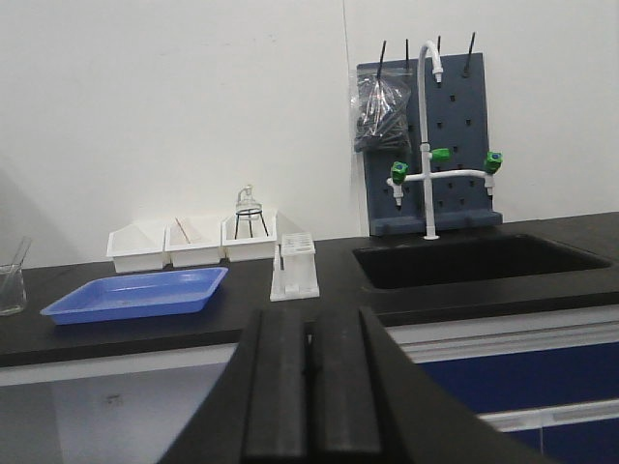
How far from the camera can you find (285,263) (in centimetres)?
97.7

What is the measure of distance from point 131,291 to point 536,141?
1.310 m

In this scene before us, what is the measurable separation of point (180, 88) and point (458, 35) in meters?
0.888

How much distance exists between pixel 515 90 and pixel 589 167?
0.363 meters

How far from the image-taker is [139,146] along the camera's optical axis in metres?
1.521

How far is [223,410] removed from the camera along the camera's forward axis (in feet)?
0.261

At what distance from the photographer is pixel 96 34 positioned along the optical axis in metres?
1.474

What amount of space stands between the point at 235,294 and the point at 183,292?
14.0 centimetres

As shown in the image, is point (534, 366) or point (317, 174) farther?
point (317, 174)

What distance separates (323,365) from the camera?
0.093 m

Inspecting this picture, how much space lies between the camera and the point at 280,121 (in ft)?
5.006

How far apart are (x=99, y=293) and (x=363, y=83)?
3.132 feet

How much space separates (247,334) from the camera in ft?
0.340

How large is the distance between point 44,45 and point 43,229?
56.8 centimetres

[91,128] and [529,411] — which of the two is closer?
[529,411]

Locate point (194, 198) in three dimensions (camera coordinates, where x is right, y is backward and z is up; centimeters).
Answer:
(-37.5, -154.8, 6.1)

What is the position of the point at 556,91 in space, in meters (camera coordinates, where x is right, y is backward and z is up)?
(0.788, -1.563, 0.407)

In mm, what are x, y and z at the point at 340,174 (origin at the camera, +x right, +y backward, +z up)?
(96, -1553, 140)

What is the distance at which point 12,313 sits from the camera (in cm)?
104.3

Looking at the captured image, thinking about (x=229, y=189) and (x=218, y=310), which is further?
(x=229, y=189)

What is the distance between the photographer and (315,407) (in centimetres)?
8.3
